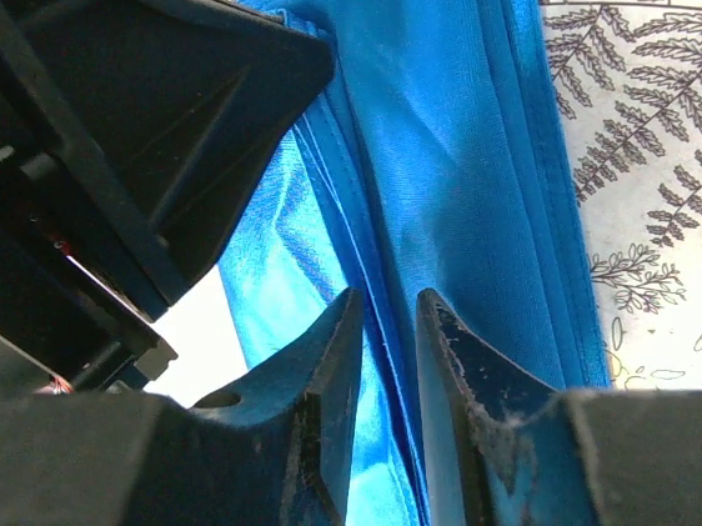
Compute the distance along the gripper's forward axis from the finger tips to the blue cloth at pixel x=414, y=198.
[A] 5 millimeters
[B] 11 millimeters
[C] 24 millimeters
[C]
